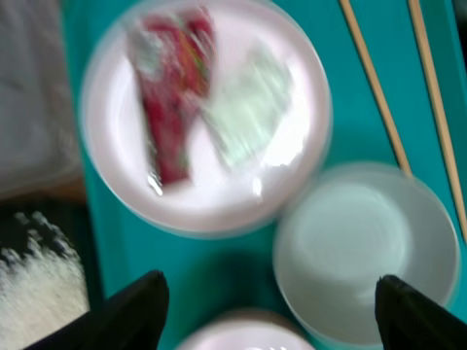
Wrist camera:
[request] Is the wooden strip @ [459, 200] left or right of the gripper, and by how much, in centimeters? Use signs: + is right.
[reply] 14.7
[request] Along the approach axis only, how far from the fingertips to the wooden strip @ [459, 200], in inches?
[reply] 5.7
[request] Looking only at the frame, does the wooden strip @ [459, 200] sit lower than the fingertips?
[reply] no
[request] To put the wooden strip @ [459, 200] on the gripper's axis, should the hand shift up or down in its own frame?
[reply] down
